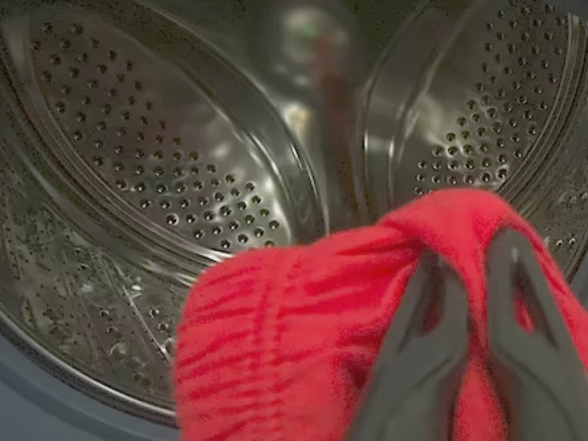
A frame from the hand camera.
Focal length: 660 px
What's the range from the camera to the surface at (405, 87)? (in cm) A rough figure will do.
56cm
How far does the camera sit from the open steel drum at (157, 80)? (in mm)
593mm
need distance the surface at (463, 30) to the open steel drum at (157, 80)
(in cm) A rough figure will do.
26cm
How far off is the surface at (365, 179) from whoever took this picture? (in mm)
606mm
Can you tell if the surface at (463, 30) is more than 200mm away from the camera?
Yes
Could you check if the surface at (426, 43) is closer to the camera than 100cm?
Yes
